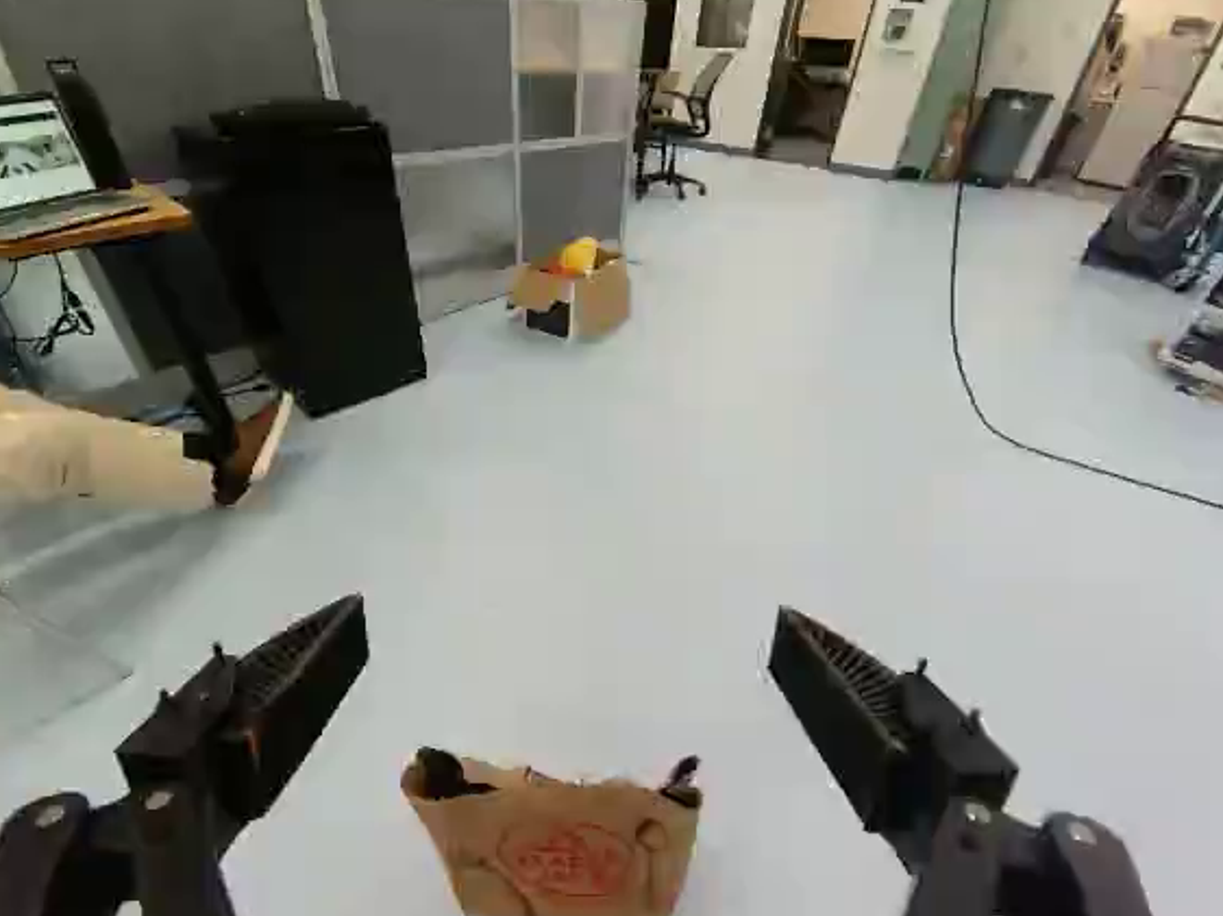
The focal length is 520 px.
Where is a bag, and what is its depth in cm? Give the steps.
Pixel: (560, 877)
Opposite edges: (432, 841), (693, 850)
Span in the image = sqrt((693 - 432)^2 + (850 - 841)^2) = 261 px
Actual span ≈ 31.8 cm
Distance = focal length * actual span / span in the image = 520 * 31.8 / 261 = 63.4 cm
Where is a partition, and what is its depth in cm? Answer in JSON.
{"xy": [423, 66], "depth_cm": 150.7}
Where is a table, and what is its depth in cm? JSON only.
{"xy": [146, 218], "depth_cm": 86.1}
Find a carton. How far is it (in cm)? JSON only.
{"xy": [597, 303], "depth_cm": 219.6}
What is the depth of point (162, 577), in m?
1.23
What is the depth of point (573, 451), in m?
1.67
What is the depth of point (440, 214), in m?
1.97
